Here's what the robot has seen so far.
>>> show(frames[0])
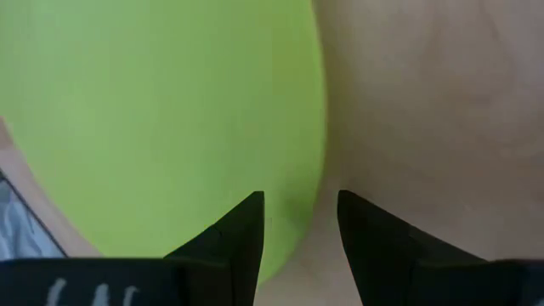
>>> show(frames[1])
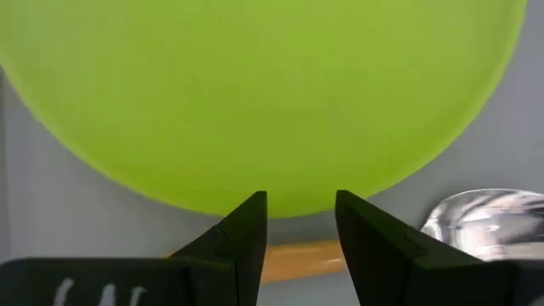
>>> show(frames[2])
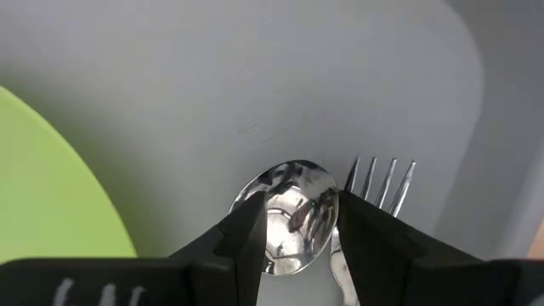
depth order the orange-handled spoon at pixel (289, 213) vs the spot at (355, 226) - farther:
The orange-handled spoon at pixel (289, 213).
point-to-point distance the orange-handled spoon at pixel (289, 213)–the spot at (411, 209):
5 cm.
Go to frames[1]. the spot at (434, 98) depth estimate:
13 cm.
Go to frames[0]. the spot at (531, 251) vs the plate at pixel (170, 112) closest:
The spot at (531, 251).
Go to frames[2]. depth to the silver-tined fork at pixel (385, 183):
12 cm.
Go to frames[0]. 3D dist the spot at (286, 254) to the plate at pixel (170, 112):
10 cm.
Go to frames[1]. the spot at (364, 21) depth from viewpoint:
13 cm.
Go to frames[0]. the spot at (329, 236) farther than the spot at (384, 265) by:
6 cm.
